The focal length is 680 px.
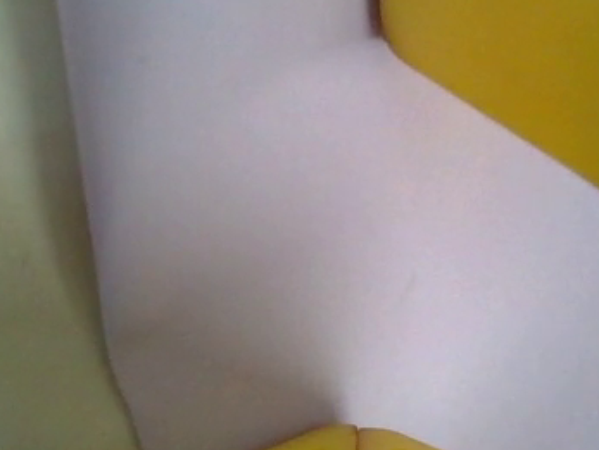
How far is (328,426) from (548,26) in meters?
0.057

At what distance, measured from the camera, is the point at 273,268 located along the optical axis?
0.082 meters

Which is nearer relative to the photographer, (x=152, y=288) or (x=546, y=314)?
(x=152, y=288)

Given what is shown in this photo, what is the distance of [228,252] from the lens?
7.8cm

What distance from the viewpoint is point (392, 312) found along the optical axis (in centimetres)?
9.6

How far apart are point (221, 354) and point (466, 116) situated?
5.0cm

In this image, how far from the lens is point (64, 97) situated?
0.064 meters

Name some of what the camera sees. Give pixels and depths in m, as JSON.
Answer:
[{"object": "lavender paper", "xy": [259, 211], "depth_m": 0.080}]

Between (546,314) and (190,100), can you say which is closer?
(190,100)

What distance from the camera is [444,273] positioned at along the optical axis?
0.332ft

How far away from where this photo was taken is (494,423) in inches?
4.62

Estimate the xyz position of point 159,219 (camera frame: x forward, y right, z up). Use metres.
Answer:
(0.072, -0.014, 0.001)

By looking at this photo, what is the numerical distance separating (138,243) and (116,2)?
24 millimetres

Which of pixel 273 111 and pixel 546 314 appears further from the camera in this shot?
pixel 546 314

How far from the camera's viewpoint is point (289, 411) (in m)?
0.088

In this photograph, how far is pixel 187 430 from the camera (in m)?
0.079

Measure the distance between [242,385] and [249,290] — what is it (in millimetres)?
12

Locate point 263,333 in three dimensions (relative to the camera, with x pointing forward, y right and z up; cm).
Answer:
(8.3, -0.4, -1.3)
